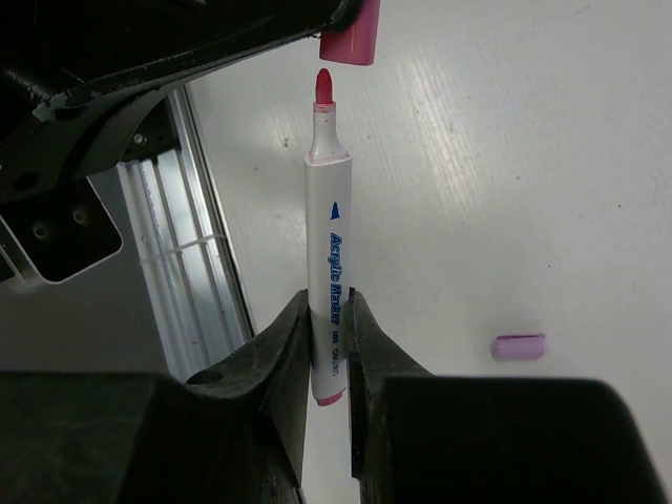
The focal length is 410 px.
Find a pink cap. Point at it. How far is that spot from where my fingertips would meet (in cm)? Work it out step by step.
Where the fingertips would meet: pixel (329, 301), depth ≈ 14.9 cm
Pink cap: pixel (523, 347), depth ≈ 35.2 cm
Ahead = object depth − fingertip depth = 35.2 − 14.9 = 20.3 cm
Right of the fingertips ≈ 15.9 cm
Down from the fingertips ≈ 6.5 cm
Distance = √(ahead² + right² + down²) = √(20.3² + 15.9² + 6.5²) = 26.6 cm
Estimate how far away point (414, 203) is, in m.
0.389
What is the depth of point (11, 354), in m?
0.469
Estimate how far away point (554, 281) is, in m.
0.363
